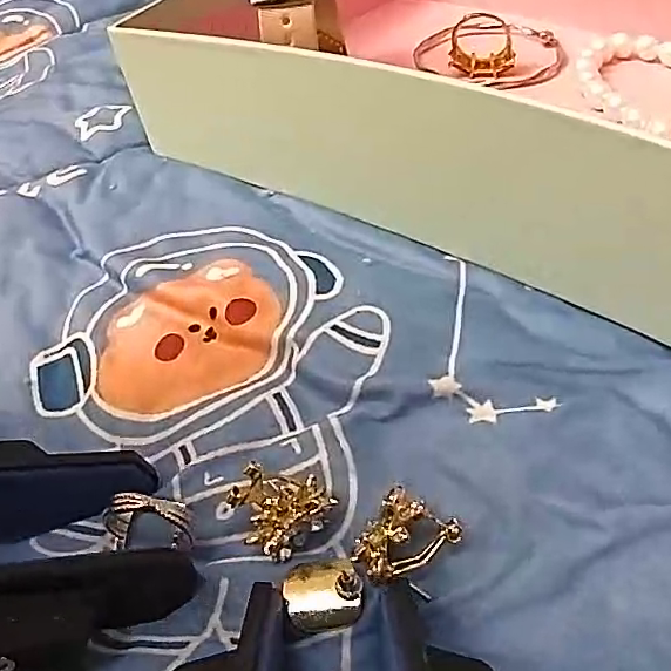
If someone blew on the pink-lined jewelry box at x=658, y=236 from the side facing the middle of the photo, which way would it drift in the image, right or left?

Right

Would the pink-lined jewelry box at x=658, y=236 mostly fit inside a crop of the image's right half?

Yes

